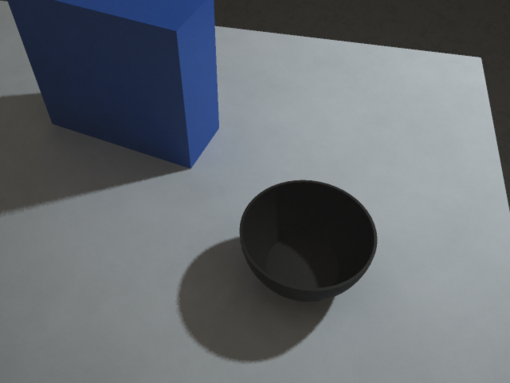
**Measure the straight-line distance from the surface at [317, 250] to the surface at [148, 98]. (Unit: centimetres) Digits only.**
16.2

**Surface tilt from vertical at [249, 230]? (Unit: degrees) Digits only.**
17

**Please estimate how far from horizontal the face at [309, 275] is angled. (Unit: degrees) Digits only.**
0

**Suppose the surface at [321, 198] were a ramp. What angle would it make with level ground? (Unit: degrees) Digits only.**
75

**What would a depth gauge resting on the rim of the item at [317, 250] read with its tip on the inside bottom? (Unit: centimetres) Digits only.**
3.8

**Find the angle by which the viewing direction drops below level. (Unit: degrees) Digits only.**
49

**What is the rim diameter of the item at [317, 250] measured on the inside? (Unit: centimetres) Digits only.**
8.2

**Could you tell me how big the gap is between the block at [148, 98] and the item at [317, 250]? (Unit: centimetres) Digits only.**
8.0

